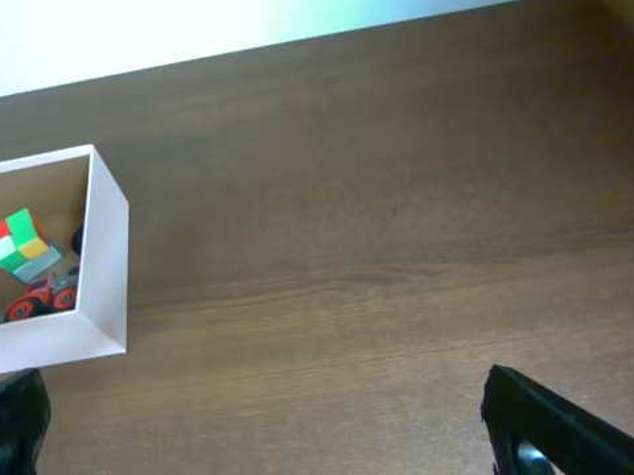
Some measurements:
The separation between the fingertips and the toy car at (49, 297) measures 14.6 inches.
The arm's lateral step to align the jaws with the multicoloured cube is 9.7 inches left.
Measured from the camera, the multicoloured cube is 17.6 inches away.
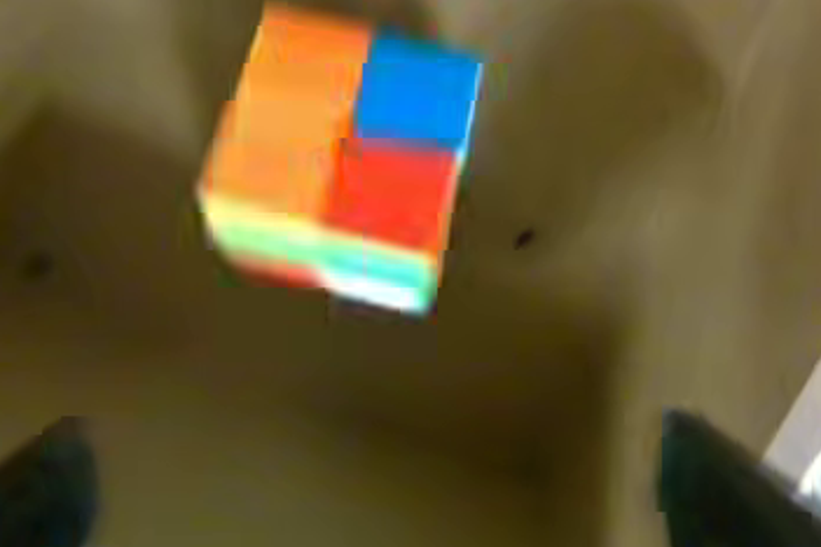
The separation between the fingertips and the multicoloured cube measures 3.4 inches.
